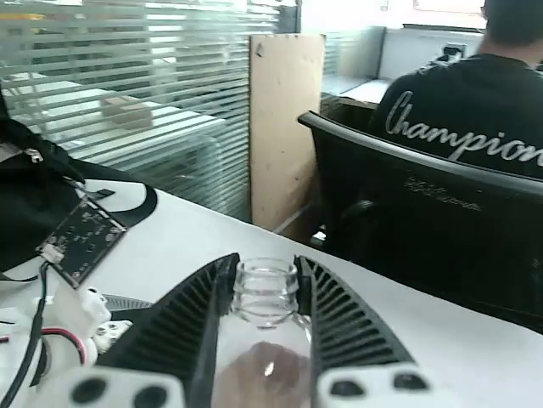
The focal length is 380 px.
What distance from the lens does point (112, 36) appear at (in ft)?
2.85

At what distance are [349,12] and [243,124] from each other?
2.642ft

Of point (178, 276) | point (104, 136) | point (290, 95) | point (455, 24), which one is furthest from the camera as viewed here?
point (455, 24)

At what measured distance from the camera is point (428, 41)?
2.05 meters

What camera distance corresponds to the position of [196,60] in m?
1.09

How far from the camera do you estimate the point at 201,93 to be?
44.65 inches

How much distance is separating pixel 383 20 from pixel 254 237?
182.7cm

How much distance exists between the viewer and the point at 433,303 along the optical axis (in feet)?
1.56

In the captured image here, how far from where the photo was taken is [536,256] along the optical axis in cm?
54.8

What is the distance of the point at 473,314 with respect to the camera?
0.46 metres

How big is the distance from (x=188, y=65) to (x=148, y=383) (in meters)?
1.09

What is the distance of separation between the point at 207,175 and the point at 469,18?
5.327 ft

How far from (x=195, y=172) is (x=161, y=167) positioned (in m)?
0.14

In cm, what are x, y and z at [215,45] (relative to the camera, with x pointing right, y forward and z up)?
(-15.1, 113.1, 44.9)

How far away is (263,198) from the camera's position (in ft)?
4.50

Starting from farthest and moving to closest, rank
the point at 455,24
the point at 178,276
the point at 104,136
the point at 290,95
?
the point at 455,24
the point at 290,95
the point at 104,136
the point at 178,276

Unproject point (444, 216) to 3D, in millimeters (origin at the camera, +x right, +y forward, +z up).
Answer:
(265, 577, -26)

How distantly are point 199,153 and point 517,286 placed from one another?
891 millimetres

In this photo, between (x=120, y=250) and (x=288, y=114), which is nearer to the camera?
(x=120, y=250)

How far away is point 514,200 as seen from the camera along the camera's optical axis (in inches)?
19.89

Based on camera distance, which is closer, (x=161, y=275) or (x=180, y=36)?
(x=161, y=275)

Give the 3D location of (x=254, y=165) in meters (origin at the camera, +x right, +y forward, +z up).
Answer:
(-0.042, 1.271, 0.111)

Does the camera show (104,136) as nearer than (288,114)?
Yes
